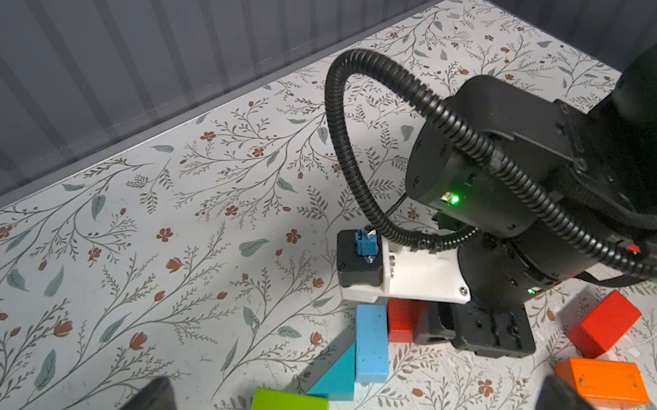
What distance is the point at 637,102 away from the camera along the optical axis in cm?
15.6

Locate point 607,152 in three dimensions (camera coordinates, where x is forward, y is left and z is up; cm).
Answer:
(16.2, -13.0, 2.3)

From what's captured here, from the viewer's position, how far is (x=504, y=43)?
0.627 m

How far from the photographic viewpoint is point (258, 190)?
0.455 m

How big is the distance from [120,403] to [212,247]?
14.8 centimetres

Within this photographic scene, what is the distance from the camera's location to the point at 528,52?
2.002 ft

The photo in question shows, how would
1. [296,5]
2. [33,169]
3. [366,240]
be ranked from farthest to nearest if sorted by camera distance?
1. [296,5]
2. [33,169]
3. [366,240]

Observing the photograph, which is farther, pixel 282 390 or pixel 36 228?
pixel 36 228

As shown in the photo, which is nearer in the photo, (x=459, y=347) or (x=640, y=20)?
(x=459, y=347)

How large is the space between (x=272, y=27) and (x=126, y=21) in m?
0.201

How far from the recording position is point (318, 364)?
13.53 inches

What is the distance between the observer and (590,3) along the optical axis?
2.054ft

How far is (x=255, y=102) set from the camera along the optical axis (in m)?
0.546

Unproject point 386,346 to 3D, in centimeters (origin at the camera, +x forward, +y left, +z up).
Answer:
(32.1, -5.1, -11.4)

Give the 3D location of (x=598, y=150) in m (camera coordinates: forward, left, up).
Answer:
(0.160, -0.125, 0.024)

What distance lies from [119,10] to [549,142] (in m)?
0.474

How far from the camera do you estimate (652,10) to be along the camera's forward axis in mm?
557

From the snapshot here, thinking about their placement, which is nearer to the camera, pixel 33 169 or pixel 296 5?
pixel 33 169

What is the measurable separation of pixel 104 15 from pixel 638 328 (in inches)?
25.50

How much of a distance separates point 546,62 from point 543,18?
0.617 feet

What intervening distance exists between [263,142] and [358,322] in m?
0.268

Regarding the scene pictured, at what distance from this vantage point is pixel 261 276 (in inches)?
15.43

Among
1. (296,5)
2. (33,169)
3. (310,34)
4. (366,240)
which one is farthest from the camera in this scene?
(310,34)
